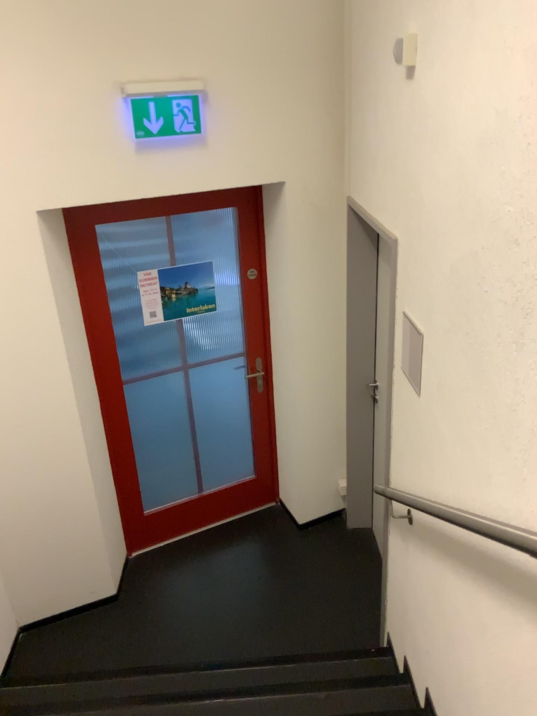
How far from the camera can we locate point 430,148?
5.39 feet

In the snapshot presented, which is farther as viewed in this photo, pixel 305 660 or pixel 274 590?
pixel 274 590

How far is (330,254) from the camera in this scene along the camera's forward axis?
10.0 feet

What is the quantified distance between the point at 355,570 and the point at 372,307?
149 cm

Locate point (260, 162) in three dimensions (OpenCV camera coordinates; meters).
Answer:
(-0.03, -0.88, 2.78)

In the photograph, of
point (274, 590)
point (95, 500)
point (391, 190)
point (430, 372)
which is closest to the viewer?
point (430, 372)

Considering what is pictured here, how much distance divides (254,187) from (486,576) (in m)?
2.22

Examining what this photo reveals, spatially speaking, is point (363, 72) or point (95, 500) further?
point (95, 500)

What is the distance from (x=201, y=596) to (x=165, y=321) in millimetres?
1508

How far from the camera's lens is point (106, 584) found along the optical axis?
3.21 metres

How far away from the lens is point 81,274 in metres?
2.84

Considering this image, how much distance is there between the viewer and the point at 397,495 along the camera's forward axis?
1946mm

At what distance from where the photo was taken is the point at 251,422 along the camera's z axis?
3734 mm

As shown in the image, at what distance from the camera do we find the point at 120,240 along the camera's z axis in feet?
9.67

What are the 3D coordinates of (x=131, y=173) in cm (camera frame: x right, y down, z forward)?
(-58, -76, 254)

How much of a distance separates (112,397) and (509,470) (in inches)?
92.0

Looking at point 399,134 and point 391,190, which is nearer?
point 399,134

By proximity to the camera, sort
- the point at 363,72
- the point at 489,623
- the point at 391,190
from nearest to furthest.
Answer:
the point at 489,623 → the point at 391,190 → the point at 363,72

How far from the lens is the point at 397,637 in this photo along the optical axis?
8.13 feet

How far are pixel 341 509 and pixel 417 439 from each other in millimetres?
1839

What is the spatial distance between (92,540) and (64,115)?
205 cm

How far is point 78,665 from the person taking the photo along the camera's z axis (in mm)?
2818

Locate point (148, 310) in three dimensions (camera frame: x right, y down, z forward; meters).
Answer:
(-0.63, -0.21, 3.15)
